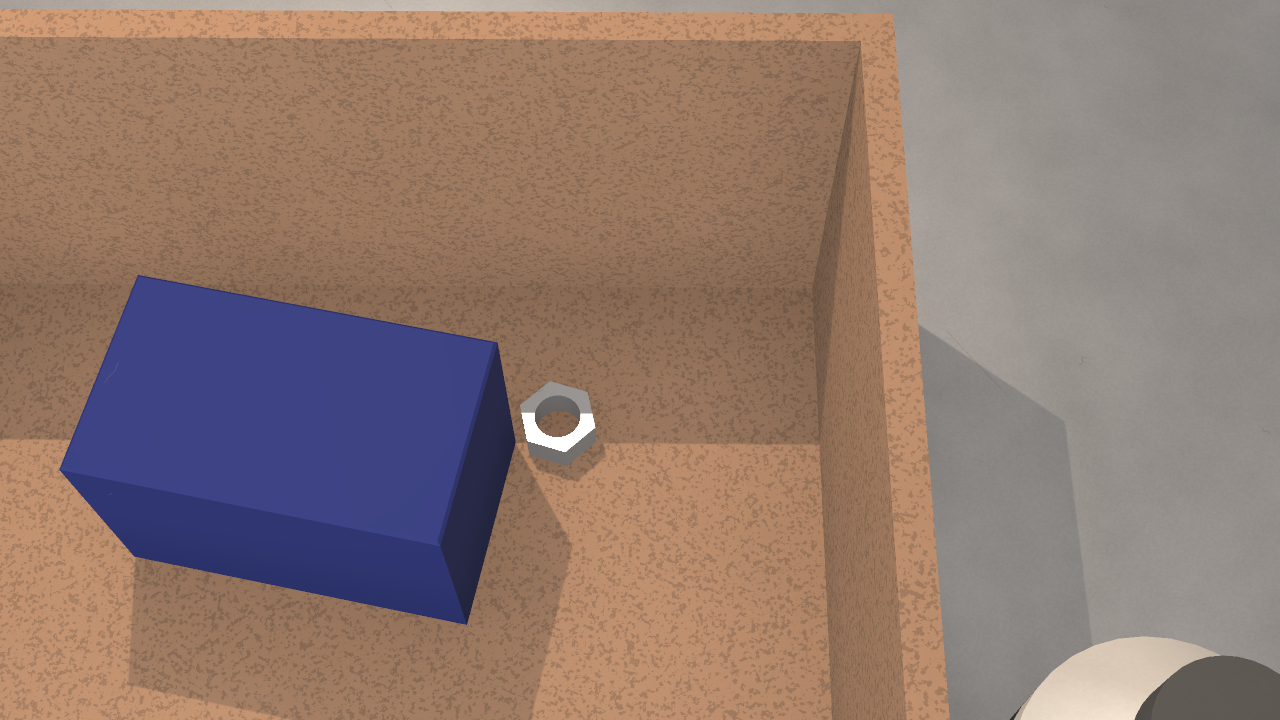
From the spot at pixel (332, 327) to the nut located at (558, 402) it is 7.9 cm.
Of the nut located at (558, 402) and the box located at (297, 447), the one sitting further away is the nut.
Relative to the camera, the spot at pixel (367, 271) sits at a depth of 46.1 cm.
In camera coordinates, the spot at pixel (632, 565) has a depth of 42.9 cm.
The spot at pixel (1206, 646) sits 42.2 cm from the camera.
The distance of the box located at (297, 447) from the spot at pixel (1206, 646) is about 24.4 cm.
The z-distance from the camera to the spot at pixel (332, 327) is 39.1 cm.
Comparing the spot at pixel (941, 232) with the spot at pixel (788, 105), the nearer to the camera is the spot at pixel (788, 105).
